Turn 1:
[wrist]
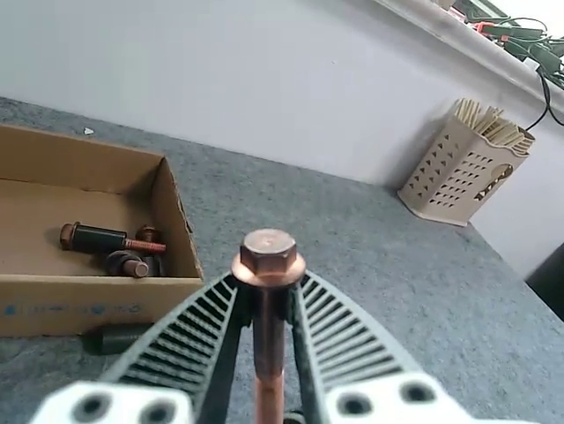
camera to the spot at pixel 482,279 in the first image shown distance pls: 60.1 centimetres.
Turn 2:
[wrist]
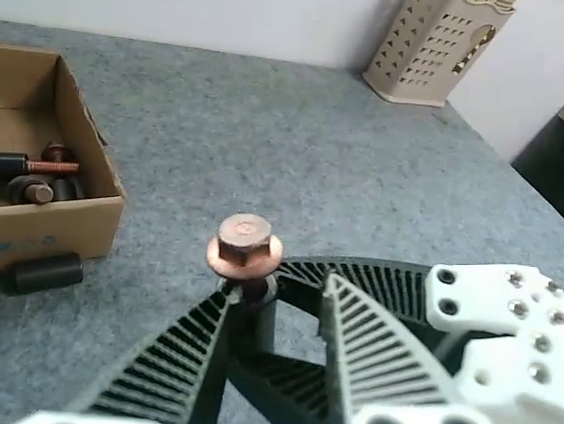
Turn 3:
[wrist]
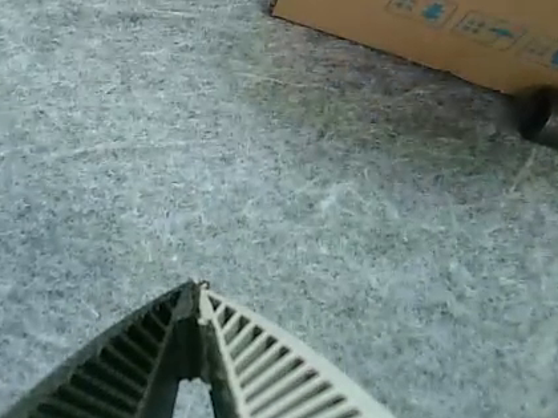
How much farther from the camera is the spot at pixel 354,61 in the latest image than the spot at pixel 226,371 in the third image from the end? 10.9 centimetres.
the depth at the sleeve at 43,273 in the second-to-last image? 24.2 centimetres.
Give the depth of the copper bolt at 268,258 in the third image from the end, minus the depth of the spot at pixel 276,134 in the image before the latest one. -35.4 centimetres.
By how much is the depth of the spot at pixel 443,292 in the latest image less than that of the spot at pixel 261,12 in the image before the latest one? 35.3 centimetres.
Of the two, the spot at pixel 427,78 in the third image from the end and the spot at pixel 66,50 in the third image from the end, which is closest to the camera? The spot at pixel 66,50 in the third image from the end.
